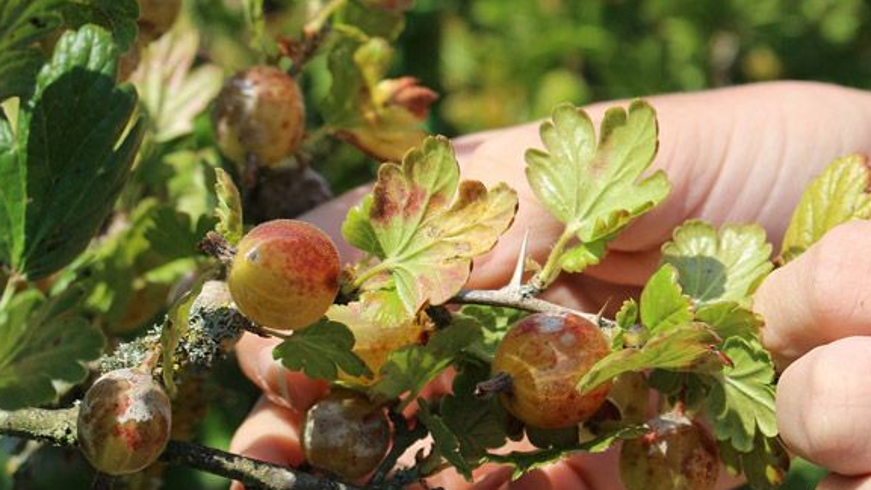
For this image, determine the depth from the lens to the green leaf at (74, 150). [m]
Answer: 0.267 m
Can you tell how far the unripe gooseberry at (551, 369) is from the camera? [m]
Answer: 0.275 m
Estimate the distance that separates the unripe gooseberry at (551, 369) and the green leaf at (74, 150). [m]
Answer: 0.076 m
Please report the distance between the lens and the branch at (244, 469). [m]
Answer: 0.280 m
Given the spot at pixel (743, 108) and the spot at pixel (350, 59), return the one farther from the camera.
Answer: the spot at pixel (743, 108)
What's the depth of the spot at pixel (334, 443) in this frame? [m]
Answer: 0.288 m
